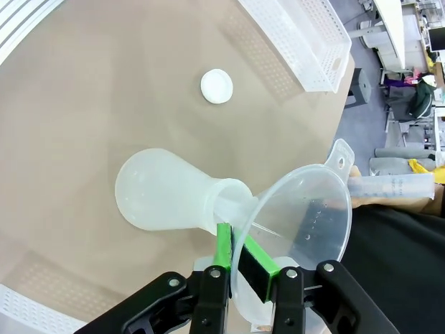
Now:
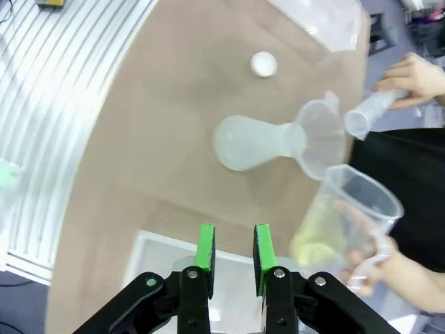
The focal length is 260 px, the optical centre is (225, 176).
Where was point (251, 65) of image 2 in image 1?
[200, 84]
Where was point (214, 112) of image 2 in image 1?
[130, 138]
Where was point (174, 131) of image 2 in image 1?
[64, 154]
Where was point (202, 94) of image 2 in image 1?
[118, 108]
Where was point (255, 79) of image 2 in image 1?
[202, 104]
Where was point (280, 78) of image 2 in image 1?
[236, 109]
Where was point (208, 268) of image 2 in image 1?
on the gripper
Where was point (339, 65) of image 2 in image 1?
[313, 109]
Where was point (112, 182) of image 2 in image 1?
out of view
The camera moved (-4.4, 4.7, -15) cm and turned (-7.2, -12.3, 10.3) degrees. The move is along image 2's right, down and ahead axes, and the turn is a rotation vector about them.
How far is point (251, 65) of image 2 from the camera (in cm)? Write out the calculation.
Match in image 1: (200, 84)
Lens distortion: too large to triangulate
Depth by eye ≈ 50.5 cm
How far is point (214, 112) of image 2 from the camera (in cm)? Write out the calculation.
Match in image 1: (130, 138)
Lens distortion: too large to triangulate
Depth by eye ≈ 47.6 cm
